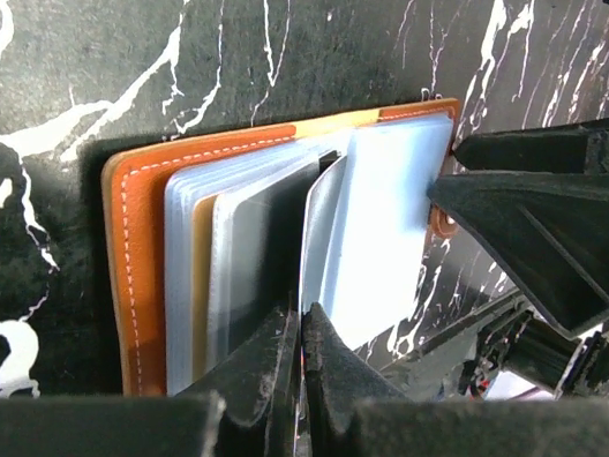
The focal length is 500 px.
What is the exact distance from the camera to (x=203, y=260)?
0.407 feet

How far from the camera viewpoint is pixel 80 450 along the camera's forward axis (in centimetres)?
3.1

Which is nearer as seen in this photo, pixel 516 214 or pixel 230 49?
pixel 230 49

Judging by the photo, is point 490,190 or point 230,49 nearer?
point 230,49

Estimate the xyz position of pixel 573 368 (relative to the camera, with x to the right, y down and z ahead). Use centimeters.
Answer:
(25.2, 13.1, 45.7)

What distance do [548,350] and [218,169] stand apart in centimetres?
44.8

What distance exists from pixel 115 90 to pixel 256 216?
4.8 cm

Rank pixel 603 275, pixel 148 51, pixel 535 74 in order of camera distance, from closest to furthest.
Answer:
1. pixel 148 51
2. pixel 603 275
3. pixel 535 74

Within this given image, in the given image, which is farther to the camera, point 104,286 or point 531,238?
point 531,238

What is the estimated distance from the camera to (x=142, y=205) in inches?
4.39

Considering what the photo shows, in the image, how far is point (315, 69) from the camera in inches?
5.71

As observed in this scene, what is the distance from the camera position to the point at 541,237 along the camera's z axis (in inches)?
7.58

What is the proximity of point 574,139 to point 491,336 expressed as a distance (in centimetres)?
27.1

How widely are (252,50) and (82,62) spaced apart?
43mm

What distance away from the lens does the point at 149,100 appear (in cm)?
10.9

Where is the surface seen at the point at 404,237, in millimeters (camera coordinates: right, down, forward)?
(42, 4, 212)

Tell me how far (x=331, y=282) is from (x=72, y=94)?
112mm

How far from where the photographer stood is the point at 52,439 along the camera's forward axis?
0.032 meters

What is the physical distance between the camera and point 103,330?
0.122m

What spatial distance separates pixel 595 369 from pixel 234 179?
44.2 cm

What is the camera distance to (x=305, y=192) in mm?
150

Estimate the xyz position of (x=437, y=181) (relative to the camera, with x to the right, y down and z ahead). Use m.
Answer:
(0.055, -0.019, 0.208)

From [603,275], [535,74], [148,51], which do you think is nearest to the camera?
[148,51]
